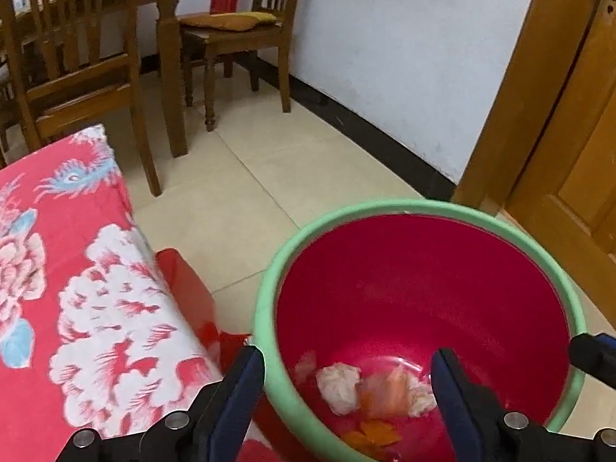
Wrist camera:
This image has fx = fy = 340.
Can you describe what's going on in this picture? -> A gripper with dark fingers is held over a big round tub with a few crumpled scraps at the bottom. A floral cloth is spread out on the left, and wooden chairs stand on a tiled floor in the background. A white wall and a brown wooden door are on the right.
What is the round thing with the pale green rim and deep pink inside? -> A large plastic tub or bin
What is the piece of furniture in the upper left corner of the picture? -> A wooden chair
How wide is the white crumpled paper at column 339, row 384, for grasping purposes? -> ~4.8 cm.
